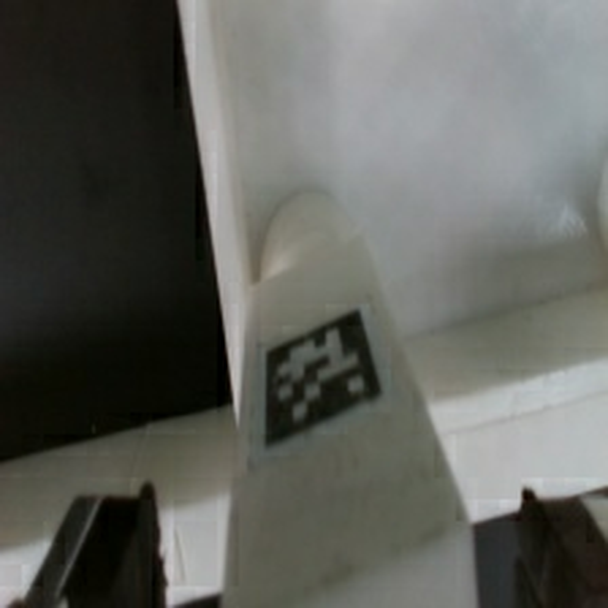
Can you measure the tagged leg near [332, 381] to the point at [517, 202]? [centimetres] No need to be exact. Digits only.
10
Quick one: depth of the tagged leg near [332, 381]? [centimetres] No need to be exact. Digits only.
8
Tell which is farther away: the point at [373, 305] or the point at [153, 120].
point at [153, 120]
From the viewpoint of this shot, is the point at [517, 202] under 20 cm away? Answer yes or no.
yes
